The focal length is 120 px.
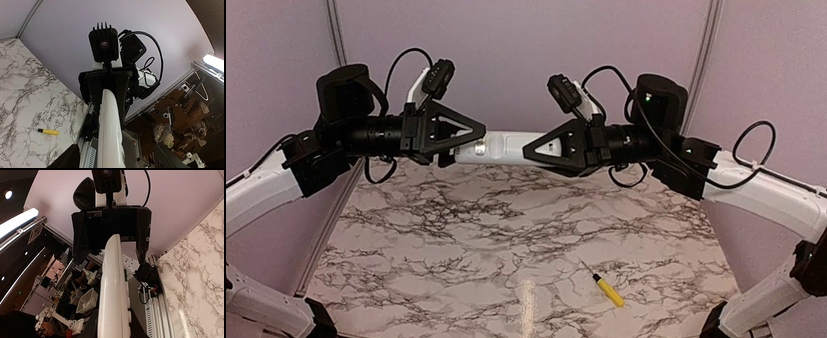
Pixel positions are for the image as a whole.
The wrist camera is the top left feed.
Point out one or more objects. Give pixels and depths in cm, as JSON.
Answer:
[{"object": "screwdriver", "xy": [48, 132], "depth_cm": 43.8}, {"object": "remote control", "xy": [110, 131], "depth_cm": 9.7}]

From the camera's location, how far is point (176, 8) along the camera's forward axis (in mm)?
567

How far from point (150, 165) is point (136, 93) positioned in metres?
0.925

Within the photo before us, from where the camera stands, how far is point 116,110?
132 mm

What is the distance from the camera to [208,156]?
2.315 m

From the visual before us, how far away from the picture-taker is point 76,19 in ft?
2.077

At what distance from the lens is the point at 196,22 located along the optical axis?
1.903 ft

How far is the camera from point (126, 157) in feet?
2.315

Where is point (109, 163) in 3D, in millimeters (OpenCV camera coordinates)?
(-2, 51, 67)

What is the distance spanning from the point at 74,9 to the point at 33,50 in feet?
1.302

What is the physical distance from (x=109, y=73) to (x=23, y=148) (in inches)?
16.41

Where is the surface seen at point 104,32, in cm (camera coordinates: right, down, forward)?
(-0.9, -6.3, 14.1)

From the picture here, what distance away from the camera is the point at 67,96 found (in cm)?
71.2

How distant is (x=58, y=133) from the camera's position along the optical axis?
0.474 meters

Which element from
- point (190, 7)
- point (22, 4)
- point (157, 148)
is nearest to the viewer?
point (157, 148)

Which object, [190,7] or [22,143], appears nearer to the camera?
[22,143]

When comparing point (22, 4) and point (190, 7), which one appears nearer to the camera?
point (22, 4)

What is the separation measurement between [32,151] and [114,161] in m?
0.444
